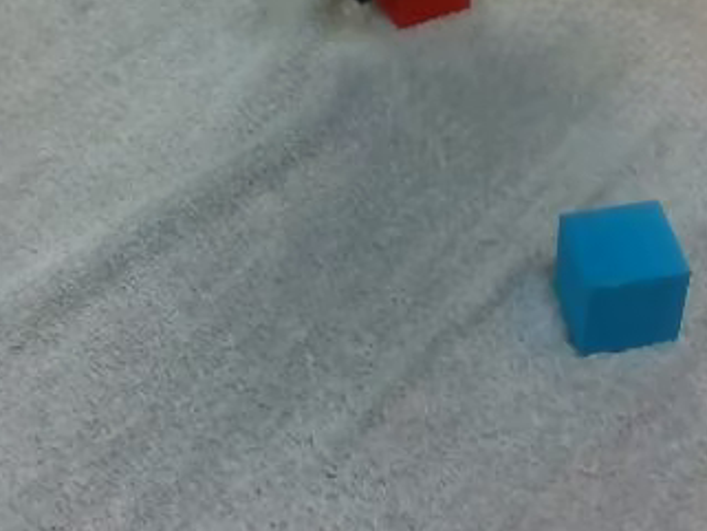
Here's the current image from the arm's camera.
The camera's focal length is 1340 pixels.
(1) Which one is less deep in the scene, the spot at pixel [591, 20] or the spot at pixel [3, 239]?
Solution: The spot at pixel [3, 239].
(2) What is the distance between the blue cube @ [622, 276] and the spot at pixel [697, 309], measured point to point? Answer in m.
Solution: 0.053m.
(3) Distance of the blue cube @ [622, 276] from the lens? Answer in m.
Solution: 0.483m.
(4) Distance from camera to the spot at pixel [225, 353]: does it exceed 0.7m?
Solution: No.
(5) The spot at pixel [507, 494] or the spot at pixel [397, 194]: which one is nearer the camera?
Solution: The spot at pixel [507, 494].
(6) From where this photo was taken, how far away is the spot at pixel [137, 415]? Answer in m.
Solution: 0.489m.
(7) distance camera the spot at pixel [697, 309]
Answer in m.
Solution: 0.519m.
